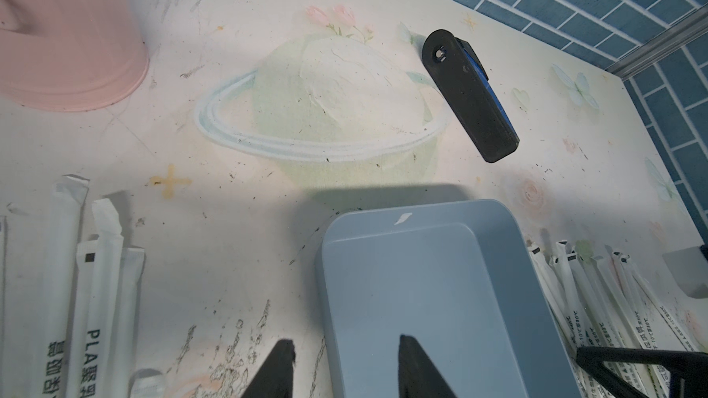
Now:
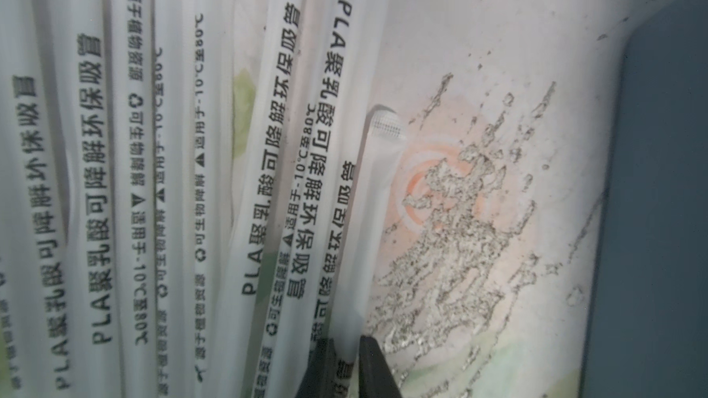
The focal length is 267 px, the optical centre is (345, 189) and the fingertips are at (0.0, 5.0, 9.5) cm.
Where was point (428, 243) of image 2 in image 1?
out of view
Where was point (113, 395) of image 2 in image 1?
out of view
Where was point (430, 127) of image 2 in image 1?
[184, 368]
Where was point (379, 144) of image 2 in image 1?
out of view
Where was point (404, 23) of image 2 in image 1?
[152, 307]
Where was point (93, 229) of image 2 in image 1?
out of view
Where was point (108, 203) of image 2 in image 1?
out of view
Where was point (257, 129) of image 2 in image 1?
out of view
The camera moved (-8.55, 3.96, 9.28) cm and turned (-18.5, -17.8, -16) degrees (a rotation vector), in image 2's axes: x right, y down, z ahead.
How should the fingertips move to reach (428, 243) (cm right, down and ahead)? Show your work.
In image 1: out of view, so can't triangulate
Depth ≈ 10.3 cm
Right of the camera = (x - centre x) × depth / focal length = (428 - 345) × 10.3 / 267 = 3.2 cm
Down from the camera = (y - centre y) × depth / focal length = (243 - 189) × 10.3 / 267 = 2.1 cm
Offset = (right, down, depth) - fingertips = (3.2, 2.1, 10.3) - (0.0, 5.0, 9.5) = (3.2, -2.9, 0.8) cm
Between the fingers? no
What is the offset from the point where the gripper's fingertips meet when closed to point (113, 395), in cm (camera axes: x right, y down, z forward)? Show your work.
In image 1: out of view, so can't triangulate
Depth ≈ 8.5 cm
Right of the camera ≈ -7.4 cm
Down from the camera ≈ 6.2 cm
Offset = (right, down, depth) - fingertips = (-7.4, 6.2, 8.5) - (0.0, 5.0, 9.5) = (-7.4, 1.2, -1.0) cm
Between the fingers? no
